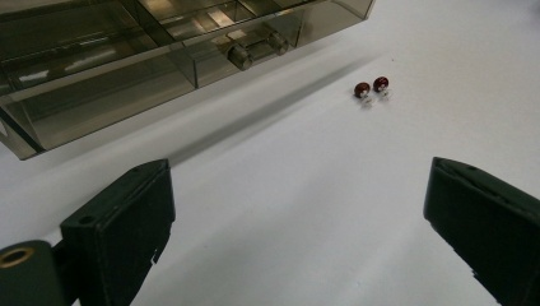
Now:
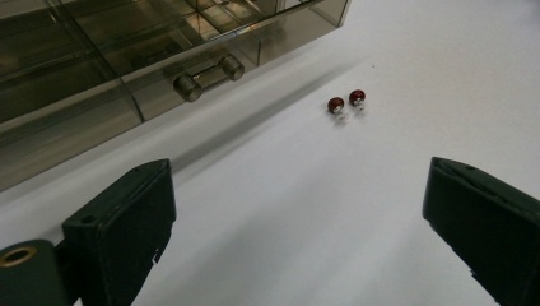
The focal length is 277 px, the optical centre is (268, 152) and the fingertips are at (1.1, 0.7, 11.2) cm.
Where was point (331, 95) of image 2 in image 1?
[358, 81]
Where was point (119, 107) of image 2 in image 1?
[173, 78]
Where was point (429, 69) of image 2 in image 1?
[444, 64]
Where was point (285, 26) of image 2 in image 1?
[311, 18]
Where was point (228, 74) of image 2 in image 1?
[275, 49]
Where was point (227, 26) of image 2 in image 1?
[265, 11]
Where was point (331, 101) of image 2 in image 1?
[358, 86]
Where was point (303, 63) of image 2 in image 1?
[328, 54]
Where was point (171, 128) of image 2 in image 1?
[210, 105]
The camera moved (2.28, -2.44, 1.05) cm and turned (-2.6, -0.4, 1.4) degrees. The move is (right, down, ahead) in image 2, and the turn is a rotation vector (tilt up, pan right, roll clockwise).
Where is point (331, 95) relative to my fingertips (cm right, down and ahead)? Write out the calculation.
Same point in image 1: (358, 81)
Lens distortion: small
Corrected for the turn = (358, 81) rotated by (2.6, 0.4, -1.4) degrees = (359, 65)
Shift in y = 65 - 95 = -30 px
Pixels from centre = 65 - 152 = -87 px
Depth = (focal length * move down - pixels from centre * move ahead) / shift = (277 * (-2.44) - (-87) * 1.05) / (-30) = (-675.88 - (-91.35)) / (-30) = -584.53 / (-30) = 19.5 cm
Right of the camera = (x - centre x) * depth / focal length = (331 - 268) * 19.5 / 277 = 4.4 cm
Down from the camera = (y - centre y) * depth / focal length = (95 - 152) * 19.5 / 277 = -4.0 cm
Offset = (right, down, depth) - fingertips = (4.4, -4.0, 19.5) - (1.1, 0.7, 11.2) = (3.3, -4.7, 8.3) cm
Between the fingers? no
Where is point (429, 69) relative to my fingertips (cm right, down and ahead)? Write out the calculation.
Same point in image 1: (444, 64)
Lens distortion: small
Corrected for the turn = (444, 64) rotated by (2.6, 0.4, -1.4) degrees = (447, 45)
Shift in y = 45 - 69 = -24 px
Pixels from centre = 45 - 152 = -107 px
Depth = (focal length * move down - pixels from centre * move ahead) / shift = (277 * (-2.44) - (-107) * 1.05) / (-24) = (-675.88 - (-112.35)) / (-24) = -563.53 / (-24) = 23.5 cm
Right of the camera ~ 13.8 cm
Down from the camera ~ -7.1 cm
Offset = (right, down, depth) - fingertips = (13.8, -7.1, 23.5) - (1.1, 0.7, 11.2) = (12.7, -7.8, 12.3) cm
Between the fingers? no
